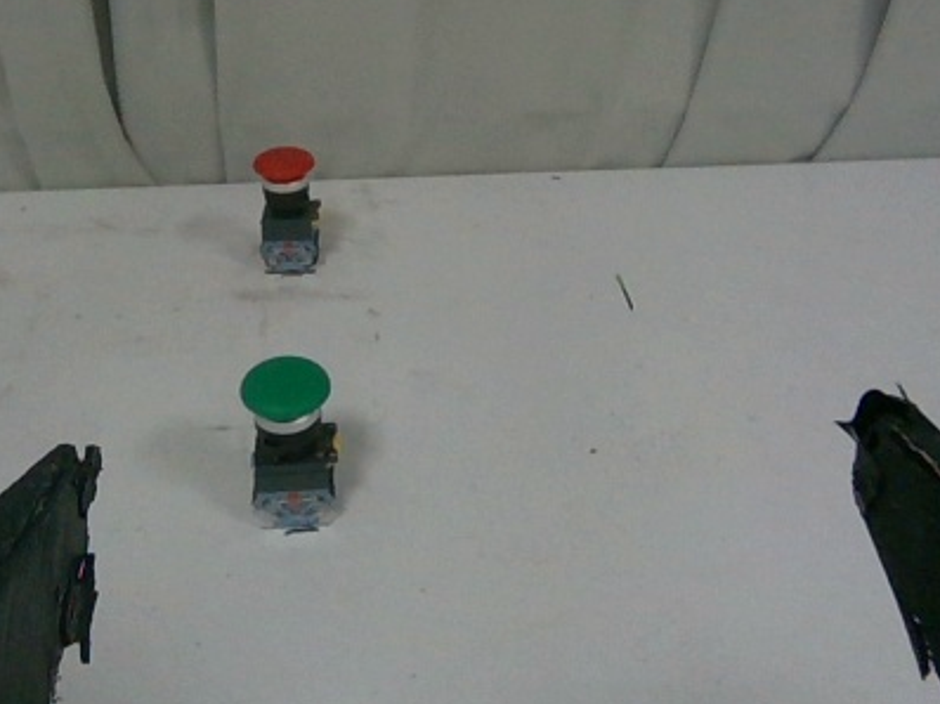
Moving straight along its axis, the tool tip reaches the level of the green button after 24.1 cm.
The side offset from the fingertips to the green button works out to 4.2 cm to the left.
